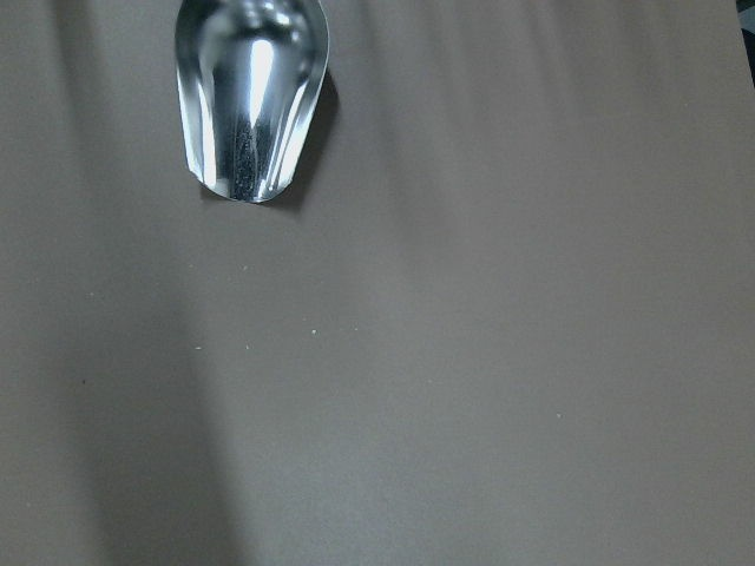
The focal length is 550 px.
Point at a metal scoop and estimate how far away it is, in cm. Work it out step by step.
Location: (250, 56)
Edges: (181, 101), (316, 101)
Apparent span = 316 - 181 = 135 px
Real span ≈ 8.8 cm
Depth = focal length * real span / apparent span = 550 * 8.8 / 135 = 35.9 cm
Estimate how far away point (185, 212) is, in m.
0.38
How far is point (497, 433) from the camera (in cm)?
39.2
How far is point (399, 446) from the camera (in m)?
0.38
